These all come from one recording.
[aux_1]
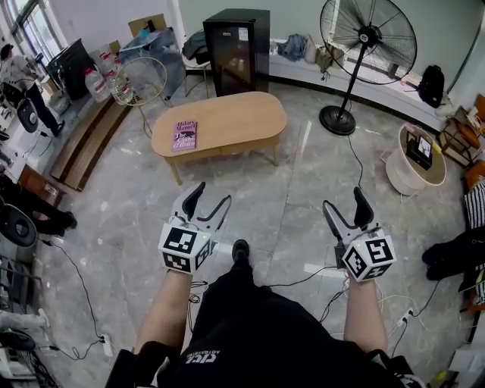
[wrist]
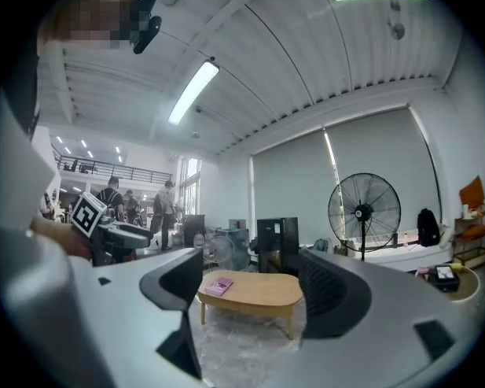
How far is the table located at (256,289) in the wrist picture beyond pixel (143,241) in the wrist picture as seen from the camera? about 0.67 m
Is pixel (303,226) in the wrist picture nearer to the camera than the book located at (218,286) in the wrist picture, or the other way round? the book located at (218,286) in the wrist picture
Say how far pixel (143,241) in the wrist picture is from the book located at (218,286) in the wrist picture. about 1.01 m
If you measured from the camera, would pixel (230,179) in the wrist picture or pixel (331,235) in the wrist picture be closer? pixel (331,235) in the wrist picture
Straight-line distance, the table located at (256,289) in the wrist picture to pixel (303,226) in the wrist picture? about 1.49 m
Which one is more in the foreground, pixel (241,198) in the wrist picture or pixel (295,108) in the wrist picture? pixel (295,108) in the wrist picture
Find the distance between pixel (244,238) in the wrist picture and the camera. about 2.40 m
